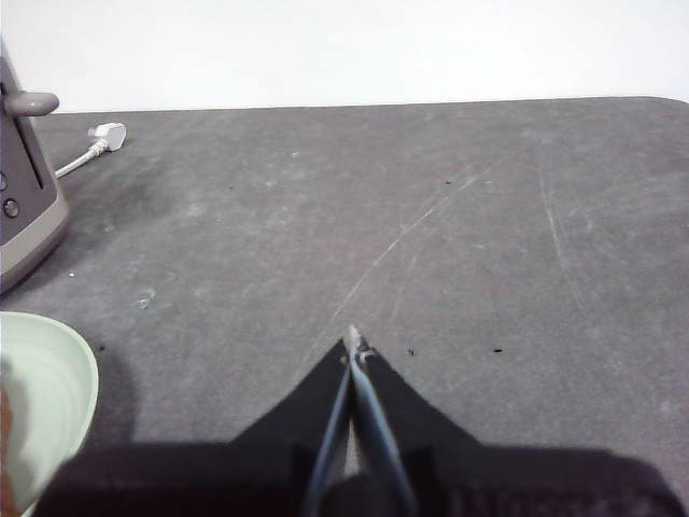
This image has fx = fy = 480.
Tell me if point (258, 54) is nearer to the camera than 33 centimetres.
no

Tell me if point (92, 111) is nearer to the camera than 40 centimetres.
no

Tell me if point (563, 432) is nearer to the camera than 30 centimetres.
yes

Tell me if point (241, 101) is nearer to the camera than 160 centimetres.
yes

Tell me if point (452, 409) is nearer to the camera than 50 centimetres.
yes

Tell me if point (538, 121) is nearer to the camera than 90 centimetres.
yes

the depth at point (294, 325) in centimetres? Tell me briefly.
Point (294, 325) lies at roughly 33 centimetres from the camera.

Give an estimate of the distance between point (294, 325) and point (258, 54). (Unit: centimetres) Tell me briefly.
A string stretched from point (294, 325) to point (258, 54) would measure 54 centimetres.

